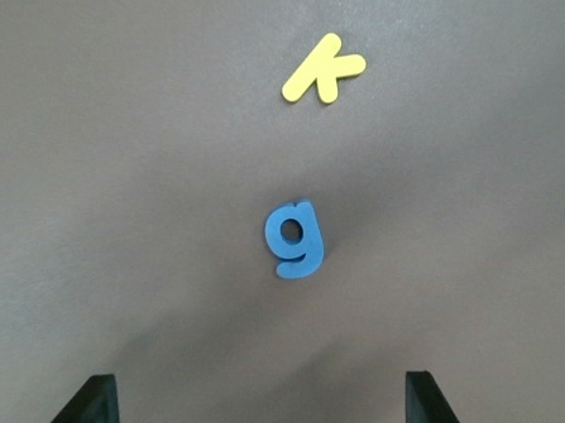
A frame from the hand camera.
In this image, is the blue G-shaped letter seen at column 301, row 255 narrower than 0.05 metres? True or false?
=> True.
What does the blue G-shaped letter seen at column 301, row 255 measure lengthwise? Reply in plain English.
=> Roughly 0.033 metres at its longest.
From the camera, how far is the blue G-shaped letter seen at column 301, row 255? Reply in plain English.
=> Approximately 0.219 metres.
